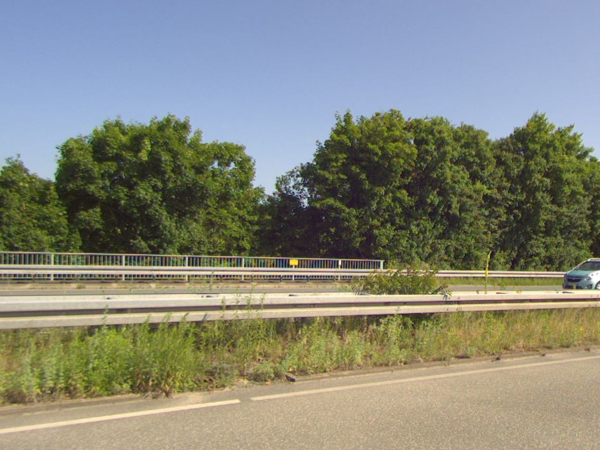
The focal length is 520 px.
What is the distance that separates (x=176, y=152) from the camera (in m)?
23.7

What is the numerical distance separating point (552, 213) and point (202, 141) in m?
22.3

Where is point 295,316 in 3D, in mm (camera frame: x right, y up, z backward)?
(-63, -1295, -7561)

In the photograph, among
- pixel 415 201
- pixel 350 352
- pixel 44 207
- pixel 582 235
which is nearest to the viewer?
pixel 350 352

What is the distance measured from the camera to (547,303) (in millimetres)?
9928

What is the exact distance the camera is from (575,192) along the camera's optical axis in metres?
34.4

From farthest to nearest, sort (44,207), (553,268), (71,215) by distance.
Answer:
(553,268) → (71,215) → (44,207)

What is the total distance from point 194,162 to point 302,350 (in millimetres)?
18439

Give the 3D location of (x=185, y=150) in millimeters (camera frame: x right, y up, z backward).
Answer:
(-5268, 3326, -25014)

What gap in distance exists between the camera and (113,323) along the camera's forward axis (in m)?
6.47

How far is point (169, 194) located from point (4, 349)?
1964 cm

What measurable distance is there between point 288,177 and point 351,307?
26460 mm

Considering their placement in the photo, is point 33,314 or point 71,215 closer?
point 33,314

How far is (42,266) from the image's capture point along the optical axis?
18746 mm

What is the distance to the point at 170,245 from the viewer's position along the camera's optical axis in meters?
23.2

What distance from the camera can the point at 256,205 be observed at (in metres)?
30.0

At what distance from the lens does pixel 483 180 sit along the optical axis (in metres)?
32.1

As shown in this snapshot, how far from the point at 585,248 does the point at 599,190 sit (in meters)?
4.16

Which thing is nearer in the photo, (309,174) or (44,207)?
(44,207)

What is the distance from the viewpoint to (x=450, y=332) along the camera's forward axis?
330 inches

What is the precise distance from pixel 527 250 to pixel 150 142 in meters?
24.0

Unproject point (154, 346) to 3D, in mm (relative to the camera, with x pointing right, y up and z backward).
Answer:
(-1655, -1353, -6043)

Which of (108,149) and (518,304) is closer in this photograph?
(518,304)
